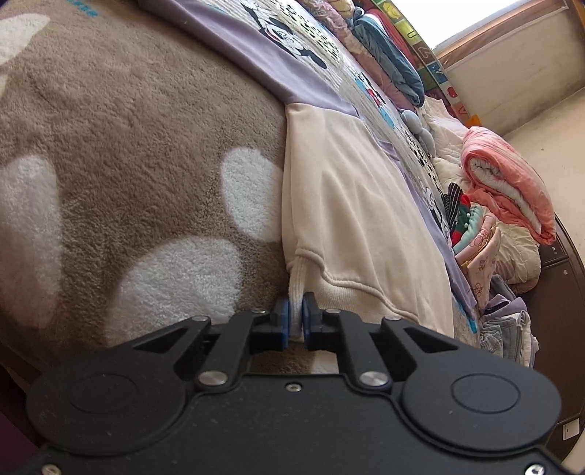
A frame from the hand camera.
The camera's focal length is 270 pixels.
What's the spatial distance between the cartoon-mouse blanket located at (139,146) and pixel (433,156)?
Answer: 128.4 cm
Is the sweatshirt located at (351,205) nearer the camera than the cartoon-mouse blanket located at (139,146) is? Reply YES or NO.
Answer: NO
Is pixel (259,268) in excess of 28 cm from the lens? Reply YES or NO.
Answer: NO
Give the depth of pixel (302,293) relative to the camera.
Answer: 14.9 cm
